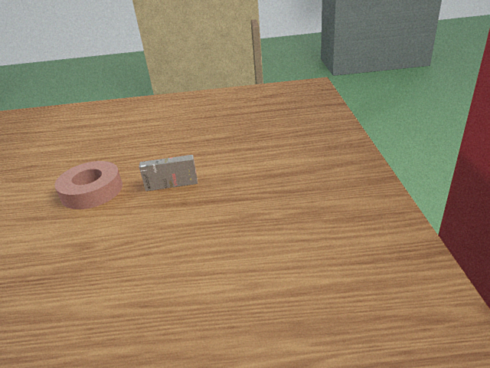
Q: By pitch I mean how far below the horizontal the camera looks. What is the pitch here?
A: 34°
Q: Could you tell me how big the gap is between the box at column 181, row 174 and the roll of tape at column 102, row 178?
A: 0.028 m
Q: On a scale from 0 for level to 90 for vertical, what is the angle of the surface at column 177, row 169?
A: 90°
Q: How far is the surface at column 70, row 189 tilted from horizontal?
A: 0°
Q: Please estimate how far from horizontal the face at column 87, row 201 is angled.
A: 90°
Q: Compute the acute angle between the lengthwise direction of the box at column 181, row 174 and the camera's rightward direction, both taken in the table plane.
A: 7°
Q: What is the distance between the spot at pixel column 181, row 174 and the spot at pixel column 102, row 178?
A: 0.085 m
